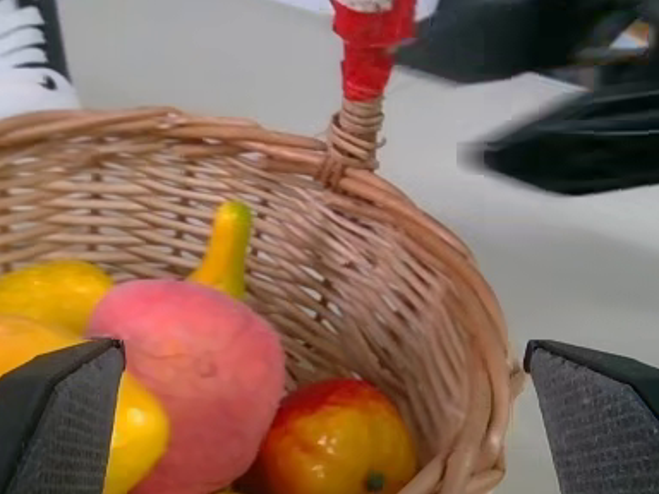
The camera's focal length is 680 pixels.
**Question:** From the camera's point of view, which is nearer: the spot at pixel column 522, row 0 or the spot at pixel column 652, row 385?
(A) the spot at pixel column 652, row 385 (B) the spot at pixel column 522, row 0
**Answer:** A

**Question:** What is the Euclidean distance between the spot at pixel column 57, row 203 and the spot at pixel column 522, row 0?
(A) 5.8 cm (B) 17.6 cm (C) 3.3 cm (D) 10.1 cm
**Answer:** B

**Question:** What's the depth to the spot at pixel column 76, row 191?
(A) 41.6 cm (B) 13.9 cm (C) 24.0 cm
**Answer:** C

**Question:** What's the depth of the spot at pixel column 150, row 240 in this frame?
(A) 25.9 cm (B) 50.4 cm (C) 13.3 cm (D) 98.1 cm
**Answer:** A

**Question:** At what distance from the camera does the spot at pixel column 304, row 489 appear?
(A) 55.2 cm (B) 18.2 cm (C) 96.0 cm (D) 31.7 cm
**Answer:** B

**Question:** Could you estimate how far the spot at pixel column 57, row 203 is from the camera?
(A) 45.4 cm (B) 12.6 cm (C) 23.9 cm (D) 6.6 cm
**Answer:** C

